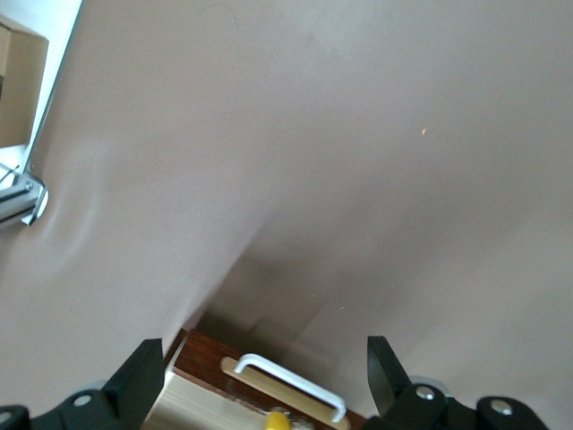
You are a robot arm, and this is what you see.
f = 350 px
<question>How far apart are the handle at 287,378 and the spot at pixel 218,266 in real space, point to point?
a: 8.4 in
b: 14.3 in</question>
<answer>a: 8.4 in</answer>
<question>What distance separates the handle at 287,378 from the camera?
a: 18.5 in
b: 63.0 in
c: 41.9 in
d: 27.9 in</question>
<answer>a: 18.5 in</answer>
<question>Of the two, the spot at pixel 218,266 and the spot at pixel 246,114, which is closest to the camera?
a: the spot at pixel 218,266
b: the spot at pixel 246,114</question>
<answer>b: the spot at pixel 246,114</answer>
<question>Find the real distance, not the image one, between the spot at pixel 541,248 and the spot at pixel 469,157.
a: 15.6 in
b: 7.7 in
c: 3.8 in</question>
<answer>b: 7.7 in</answer>
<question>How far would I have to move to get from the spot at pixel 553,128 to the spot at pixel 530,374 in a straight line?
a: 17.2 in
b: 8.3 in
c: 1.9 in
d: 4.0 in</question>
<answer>a: 17.2 in</answer>
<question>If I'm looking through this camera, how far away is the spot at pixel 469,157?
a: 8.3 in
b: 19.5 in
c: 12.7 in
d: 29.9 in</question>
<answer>b: 19.5 in</answer>
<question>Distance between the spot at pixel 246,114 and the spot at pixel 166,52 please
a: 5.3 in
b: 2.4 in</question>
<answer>a: 5.3 in</answer>
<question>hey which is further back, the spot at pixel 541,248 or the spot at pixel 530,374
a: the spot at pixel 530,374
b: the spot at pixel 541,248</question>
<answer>a: the spot at pixel 530,374</answer>
